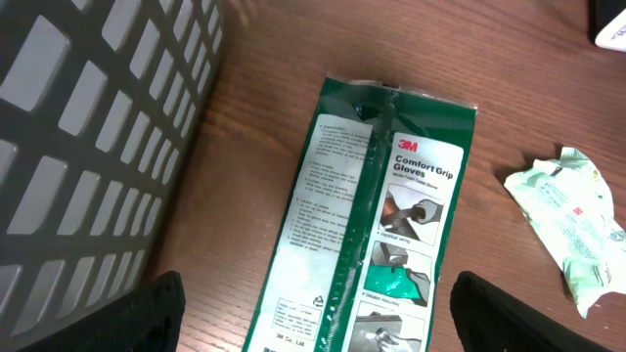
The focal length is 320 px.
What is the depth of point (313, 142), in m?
0.278
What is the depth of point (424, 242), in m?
0.253
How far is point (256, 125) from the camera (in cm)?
28.7
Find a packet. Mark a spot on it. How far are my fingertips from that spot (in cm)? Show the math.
Where the fingertips would meet: pixel (312, 289), depth ≈ 9.5 cm
Packet: pixel (346, 301), depth ≈ 24.4 cm
Ahead = object depth − fingertip depth = 24.4 − 9.5 = 14.9 cm
Right of the fingertips ≈ 2.5 cm
Down from the fingertips ≈ 6.2 cm
Distance = √(ahead² + right² + down²) = √(14.9² + 2.5² + 6.2²) = 16.3 cm
